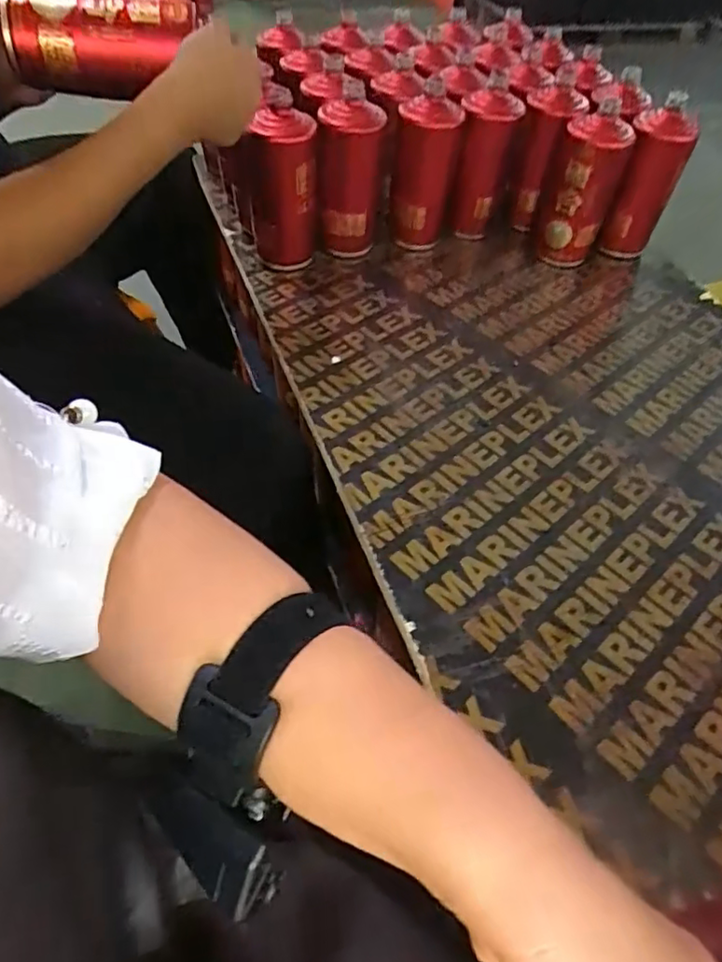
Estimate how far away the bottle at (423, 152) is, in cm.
77.8
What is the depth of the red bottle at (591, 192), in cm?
78.0
